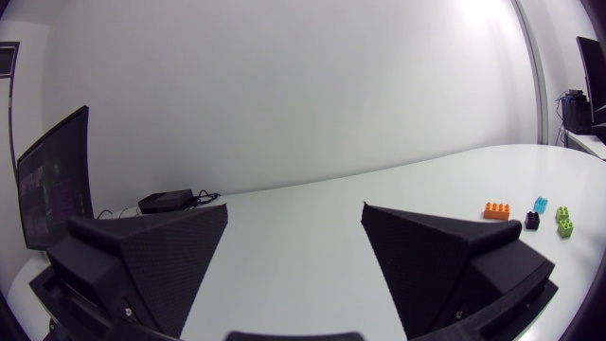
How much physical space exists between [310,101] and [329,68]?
14.0 centimetres

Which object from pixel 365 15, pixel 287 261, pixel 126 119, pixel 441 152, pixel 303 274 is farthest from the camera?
pixel 126 119

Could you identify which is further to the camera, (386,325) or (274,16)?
(274,16)

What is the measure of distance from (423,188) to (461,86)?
55.4 centimetres

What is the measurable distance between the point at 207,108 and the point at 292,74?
0.346 m

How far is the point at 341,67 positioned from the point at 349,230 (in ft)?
1.821

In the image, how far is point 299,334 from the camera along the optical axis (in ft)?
0.644

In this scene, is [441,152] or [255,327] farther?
[441,152]

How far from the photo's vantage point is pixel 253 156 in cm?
80.2

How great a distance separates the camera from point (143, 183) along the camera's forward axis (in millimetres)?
868

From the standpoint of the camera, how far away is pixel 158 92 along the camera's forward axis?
770 millimetres

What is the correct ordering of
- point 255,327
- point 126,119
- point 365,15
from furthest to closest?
1. point 126,119
2. point 365,15
3. point 255,327

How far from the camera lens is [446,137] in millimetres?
732

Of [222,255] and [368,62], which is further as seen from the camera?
[368,62]

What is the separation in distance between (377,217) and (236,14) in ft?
2.841

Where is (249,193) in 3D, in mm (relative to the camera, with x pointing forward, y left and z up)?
(801, 166, -150)

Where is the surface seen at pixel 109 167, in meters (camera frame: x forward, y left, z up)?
(0.869, 1.020, -0.072)

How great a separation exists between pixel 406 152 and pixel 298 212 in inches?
19.65

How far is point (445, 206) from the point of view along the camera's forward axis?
0.392 metres

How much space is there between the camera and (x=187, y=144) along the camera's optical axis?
810 mm

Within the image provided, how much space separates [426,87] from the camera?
0.700m

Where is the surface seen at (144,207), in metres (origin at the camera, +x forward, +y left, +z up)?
(0.716, 0.614, -0.222)

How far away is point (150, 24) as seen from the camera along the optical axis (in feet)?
2.304
